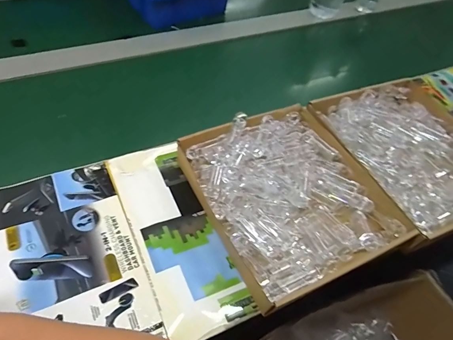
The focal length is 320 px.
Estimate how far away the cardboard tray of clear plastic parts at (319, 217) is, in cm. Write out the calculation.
Endpoints: (245, 116), (336, 279)
Physical size ≈ 30.7 cm
Apparent size = sqrt((336 - 245)^2 + (279 - 116)^2) = 187 px
Distance from the camera = focal length * physical size / apparent size = 320 * 30.7 / 187 = 52.5 cm
